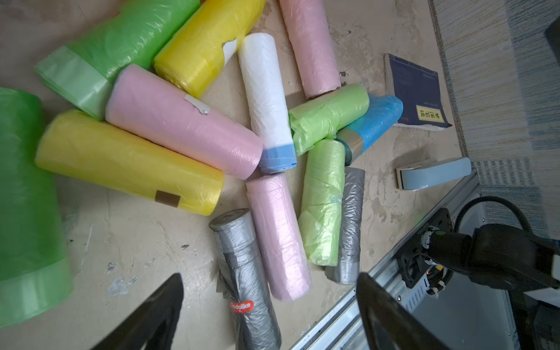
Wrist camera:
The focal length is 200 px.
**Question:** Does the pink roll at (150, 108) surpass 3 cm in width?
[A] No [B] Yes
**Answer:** [B] Yes

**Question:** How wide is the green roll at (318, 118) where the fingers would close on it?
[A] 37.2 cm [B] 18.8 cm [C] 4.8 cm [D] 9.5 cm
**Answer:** [C] 4.8 cm

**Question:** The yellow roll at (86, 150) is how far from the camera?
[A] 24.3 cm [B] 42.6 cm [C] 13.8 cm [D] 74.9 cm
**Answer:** [C] 13.8 cm

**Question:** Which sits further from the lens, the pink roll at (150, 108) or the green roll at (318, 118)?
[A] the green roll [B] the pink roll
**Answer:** [A] the green roll

